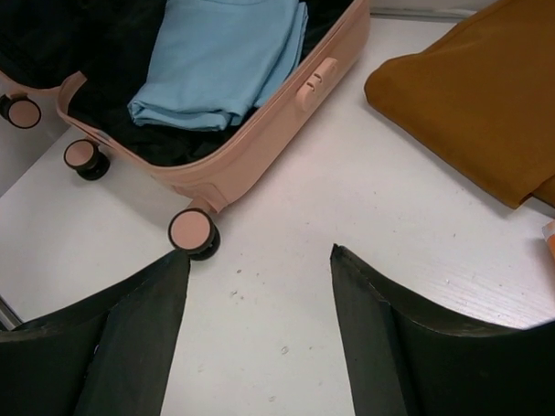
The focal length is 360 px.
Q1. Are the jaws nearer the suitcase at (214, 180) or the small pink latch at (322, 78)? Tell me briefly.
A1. The suitcase is nearest.

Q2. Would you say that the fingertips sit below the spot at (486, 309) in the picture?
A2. No.

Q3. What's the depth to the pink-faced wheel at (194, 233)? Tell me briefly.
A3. Estimated at 41.6 cm.

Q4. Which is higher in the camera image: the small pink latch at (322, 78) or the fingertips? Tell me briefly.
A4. The small pink latch at (322, 78) is higher in the camera image.

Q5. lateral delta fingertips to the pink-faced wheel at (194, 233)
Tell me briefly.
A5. About 8.4 cm left.

